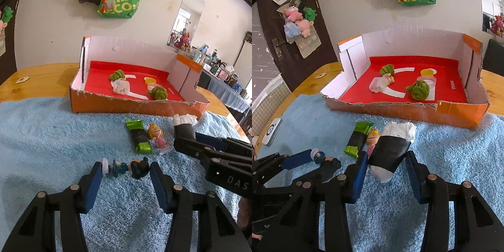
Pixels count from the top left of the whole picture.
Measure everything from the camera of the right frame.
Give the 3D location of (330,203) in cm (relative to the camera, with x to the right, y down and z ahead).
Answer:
(-2.8, 4.4, 5.4)

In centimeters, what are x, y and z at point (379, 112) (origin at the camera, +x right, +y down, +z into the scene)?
(0.3, -1.9, 17.2)

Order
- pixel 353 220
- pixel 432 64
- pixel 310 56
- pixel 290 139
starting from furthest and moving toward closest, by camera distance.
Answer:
pixel 310 56
pixel 432 64
pixel 290 139
pixel 353 220

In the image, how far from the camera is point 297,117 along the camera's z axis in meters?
0.265

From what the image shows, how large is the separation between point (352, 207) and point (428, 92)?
0.200 m

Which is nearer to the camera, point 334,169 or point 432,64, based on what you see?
point 334,169

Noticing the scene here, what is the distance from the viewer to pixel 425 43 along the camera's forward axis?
0.225m

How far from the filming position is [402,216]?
0.324 ft

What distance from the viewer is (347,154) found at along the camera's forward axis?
0.531 ft

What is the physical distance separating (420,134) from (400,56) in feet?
0.768

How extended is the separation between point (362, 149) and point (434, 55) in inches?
10.88

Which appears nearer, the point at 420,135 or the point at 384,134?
the point at 384,134

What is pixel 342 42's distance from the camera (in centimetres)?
21.1

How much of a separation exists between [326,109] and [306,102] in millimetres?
109

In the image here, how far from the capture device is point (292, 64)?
33.67 inches

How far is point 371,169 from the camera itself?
0.353 feet

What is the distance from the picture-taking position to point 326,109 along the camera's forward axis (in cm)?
24.4

